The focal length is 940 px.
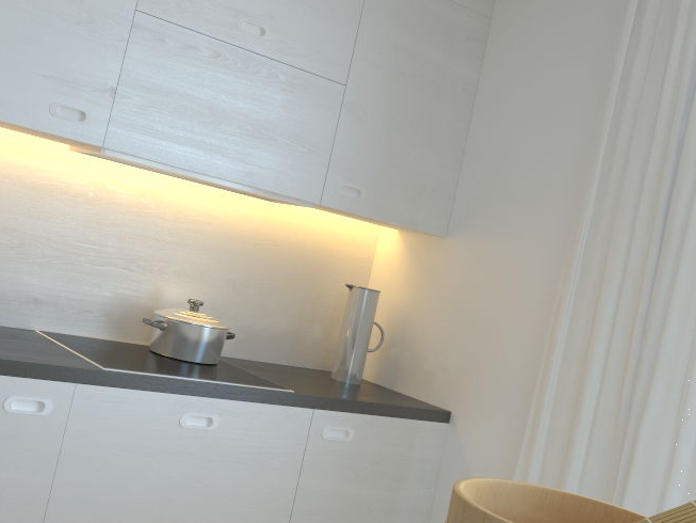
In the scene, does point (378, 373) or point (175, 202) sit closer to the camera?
point (175, 202)

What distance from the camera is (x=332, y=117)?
3164 millimetres

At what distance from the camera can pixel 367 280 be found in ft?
12.6

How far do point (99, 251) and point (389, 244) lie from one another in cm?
120

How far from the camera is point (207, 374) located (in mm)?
2921

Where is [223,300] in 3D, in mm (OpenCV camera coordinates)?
(-455, 141, 3451)

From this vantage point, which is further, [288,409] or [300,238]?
[300,238]

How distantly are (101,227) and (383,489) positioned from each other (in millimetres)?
1281

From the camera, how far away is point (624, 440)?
2746mm

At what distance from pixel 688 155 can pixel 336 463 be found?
4.71 feet

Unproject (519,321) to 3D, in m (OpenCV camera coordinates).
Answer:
(0.57, 0.20, 3.21)

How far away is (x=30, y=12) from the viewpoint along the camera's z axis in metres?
2.50

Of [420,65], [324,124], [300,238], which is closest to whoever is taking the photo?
[324,124]

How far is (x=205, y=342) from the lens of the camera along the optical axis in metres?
3.10

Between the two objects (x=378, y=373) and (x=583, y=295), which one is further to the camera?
(x=378, y=373)

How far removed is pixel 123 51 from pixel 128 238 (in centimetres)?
74

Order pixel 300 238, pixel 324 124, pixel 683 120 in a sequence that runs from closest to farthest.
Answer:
1. pixel 683 120
2. pixel 324 124
3. pixel 300 238

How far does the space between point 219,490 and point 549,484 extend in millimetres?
984

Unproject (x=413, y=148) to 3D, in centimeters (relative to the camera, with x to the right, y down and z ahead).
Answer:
(23, -41, 340)

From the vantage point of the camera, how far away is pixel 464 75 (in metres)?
3.51

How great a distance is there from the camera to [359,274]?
12.5ft

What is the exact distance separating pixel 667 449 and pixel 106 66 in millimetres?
1878

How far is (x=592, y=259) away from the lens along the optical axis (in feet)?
9.68
